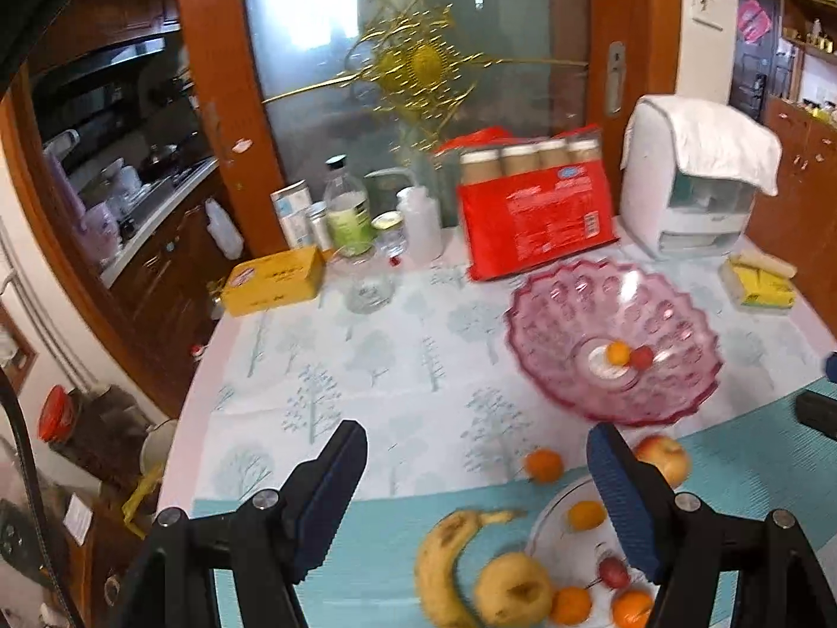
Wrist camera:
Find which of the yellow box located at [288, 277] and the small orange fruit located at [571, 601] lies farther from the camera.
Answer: Of the yellow box located at [288, 277] and the small orange fruit located at [571, 601], the more distant from the viewpoint is the yellow box.
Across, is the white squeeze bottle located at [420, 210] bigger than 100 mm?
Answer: Nope.
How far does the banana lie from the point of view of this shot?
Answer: The banana lies at roughly 298 mm from the camera.
